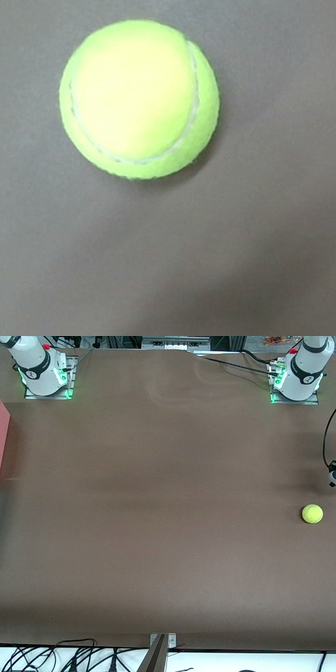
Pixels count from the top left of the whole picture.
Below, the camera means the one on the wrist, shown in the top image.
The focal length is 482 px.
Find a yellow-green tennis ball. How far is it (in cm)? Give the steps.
Position in the image: (139, 97)
Edges: (58, 99), (220, 99)
Span in pixels = 220 - 58 = 162 px
Physical span ≈ 6.4 cm
Depth = focal length × physical span / span in pixels = 482 × 6.4 / 162 = 19.0 cm
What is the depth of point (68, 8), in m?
0.221
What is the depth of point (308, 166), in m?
0.239
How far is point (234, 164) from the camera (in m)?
0.236
